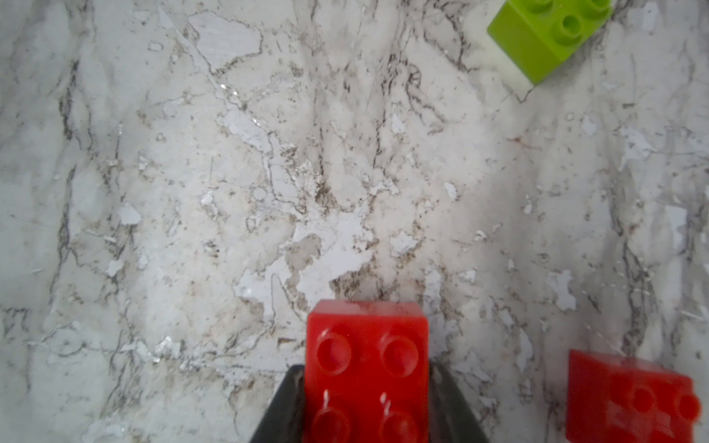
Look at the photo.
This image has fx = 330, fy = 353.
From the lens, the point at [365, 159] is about thirteen centimetres away.
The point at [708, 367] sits fourteen centimetres from the camera.
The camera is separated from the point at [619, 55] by fourteen centimetres.
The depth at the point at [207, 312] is twelve centimetres.
